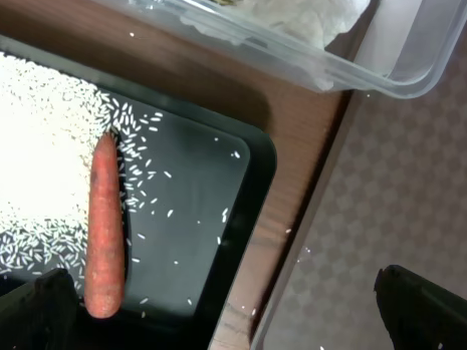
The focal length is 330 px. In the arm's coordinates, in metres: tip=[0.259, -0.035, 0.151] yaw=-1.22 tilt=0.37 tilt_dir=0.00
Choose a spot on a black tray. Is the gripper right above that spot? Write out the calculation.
Black tray: at (217, 184)
Where the gripper would land: (194, 191)
Offset right in the picture ≈ 0.017 m
Offset up in the picture ≈ 0.006 m
Picture right, in the arm's axes = (cos(yaw), sin(yaw)) = (cos(-1.22), sin(-1.22)) = (0.344, -0.939)
Picture up, in the arm's axes = (-sin(yaw), cos(yaw)) = (0.939, 0.344)
Move = offset right · picture right + offset up · picture up = 0.017 · (0.344, -0.939) + 0.006 · (0.939, 0.344) = (0.011, -0.014) m
Goal = tip + move = (0.259, -0.035) + (0.011, -0.014) = (0.270, -0.049) m
Distance to move = √(0.011² + (-0.014)²) = 0.018 m
Lined up (within 0.02 m)? 0.018 < 0.02, so yes
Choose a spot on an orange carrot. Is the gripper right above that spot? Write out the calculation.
Orange carrot: at (105, 251)
Where the gripper would land: (194, 191)
Offset right in the picture ≈ -0.063 m
Offset up in the picture ≈ -0.039 m
Picture right, in the arm's axes = (cos(yaw), sin(yaw)) = (cos(-1.22), sin(-1.22)) = (0.344, -0.939)
Picture up, in the arm's axes = (-sin(yaw), cos(yaw)) = (0.939, 0.344)
Move = offset right · picture right + offset up · picture up = -0.063 · (0.344, -0.939) + (-0.039) · (0.939, 0.344) = (-0.058, 0.046) m
Goal = tip + move = (0.259, -0.035) + (-0.058, 0.046) = (0.201, 0.011) m
Distance to move = √((-0.058)² + 0.046²) = 0.074 m
Lined up (within 0.02 m)? 0.074 ≥ 0.02, so no
